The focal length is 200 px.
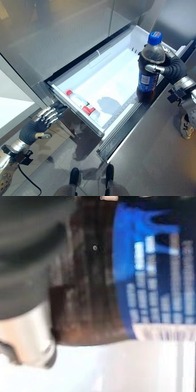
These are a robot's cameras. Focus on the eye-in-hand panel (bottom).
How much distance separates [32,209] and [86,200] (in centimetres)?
3.9

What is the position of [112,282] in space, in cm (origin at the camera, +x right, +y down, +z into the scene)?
(0.6, -0.5, 8.2)

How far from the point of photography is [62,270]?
0.087 metres

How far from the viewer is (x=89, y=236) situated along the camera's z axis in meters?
0.082

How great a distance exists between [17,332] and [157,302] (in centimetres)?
5.8

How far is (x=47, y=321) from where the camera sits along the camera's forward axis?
0.298ft

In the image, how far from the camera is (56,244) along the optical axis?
0.065 m

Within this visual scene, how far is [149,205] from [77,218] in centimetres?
2.8

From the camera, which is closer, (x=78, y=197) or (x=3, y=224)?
(x=3, y=224)

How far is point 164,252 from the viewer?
0.074m

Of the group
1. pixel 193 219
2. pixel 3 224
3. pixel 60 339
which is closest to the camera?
pixel 3 224

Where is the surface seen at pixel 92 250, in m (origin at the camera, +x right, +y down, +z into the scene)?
(-0.002, -0.018, 0.082)

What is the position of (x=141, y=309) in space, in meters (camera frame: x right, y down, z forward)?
(0.018, 0.006, 0.083)

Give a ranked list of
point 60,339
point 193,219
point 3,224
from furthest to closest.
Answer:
1. point 60,339
2. point 193,219
3. point 3,224

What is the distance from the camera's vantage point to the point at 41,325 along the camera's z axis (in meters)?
0.087

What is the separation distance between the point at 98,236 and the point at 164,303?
3.7 centimetres

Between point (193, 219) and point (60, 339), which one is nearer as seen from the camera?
point (193, 219)

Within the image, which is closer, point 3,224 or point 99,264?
point 3,224

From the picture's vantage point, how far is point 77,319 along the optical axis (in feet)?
0.302

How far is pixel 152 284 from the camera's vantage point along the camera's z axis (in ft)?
0.254

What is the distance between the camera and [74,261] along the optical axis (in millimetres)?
85

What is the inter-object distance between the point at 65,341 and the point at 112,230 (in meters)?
0.057
